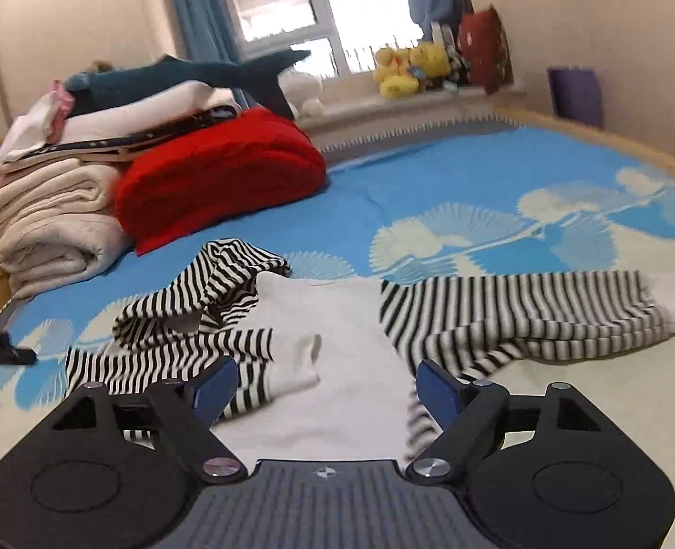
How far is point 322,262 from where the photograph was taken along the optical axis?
0.60m

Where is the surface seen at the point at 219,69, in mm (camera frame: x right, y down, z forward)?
(-349, -616, 898)

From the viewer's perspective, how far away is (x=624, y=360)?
26.9cm

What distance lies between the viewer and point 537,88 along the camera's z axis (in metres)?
1.18

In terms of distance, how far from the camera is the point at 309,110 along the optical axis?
1301mm

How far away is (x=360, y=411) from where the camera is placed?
305mm

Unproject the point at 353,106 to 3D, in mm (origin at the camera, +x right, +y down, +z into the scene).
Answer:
(67, -675, 1318)

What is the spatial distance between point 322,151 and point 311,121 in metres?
0.13

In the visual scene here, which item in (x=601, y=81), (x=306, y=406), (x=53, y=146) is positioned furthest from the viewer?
(x=601, y=81)

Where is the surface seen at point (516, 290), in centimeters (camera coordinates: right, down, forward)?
(22.0, 1.9, 39.8)

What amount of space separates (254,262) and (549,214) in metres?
0.53

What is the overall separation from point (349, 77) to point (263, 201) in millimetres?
1415

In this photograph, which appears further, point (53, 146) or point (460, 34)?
point (460, 34)

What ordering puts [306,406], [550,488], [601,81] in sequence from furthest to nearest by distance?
[601,81], [306,406], [550,488]

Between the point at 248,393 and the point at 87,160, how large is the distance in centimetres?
93.3

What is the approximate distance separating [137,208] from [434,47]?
1.30 m

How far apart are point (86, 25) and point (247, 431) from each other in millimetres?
1639

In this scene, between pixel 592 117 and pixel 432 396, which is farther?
pixel 592 117

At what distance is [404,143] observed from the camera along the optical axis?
3.745 ft

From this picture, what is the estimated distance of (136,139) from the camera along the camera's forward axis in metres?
0.85

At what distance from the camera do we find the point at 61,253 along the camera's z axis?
0.84 metres

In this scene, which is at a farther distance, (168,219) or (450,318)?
(168,219)

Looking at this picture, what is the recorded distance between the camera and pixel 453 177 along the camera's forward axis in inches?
31.29
